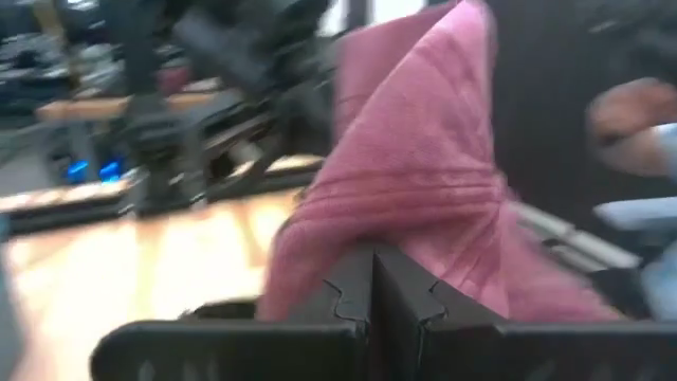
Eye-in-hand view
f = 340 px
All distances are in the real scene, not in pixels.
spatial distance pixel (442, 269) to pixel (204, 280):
0.378 m
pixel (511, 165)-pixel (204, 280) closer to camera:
pixel (204, 280)
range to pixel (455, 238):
0.110 m
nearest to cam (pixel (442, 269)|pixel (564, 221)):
pixel (442, 269)
